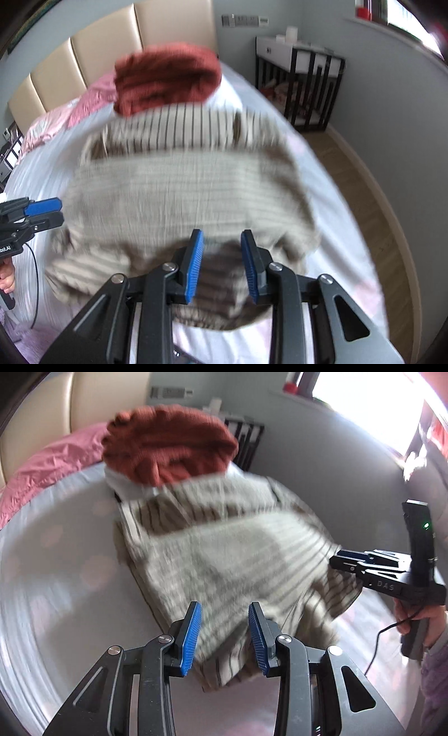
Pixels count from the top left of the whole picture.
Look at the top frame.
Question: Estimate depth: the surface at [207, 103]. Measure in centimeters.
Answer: 25.1cm

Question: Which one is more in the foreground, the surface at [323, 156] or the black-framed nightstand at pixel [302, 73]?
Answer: the black-framed nightstand at pixel [302, 73]

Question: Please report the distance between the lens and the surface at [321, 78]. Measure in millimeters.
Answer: 697mm

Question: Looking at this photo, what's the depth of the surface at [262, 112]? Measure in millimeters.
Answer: 374mm

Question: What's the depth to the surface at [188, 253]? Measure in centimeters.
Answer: 8.8cm

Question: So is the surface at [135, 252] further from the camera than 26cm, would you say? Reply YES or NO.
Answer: NO

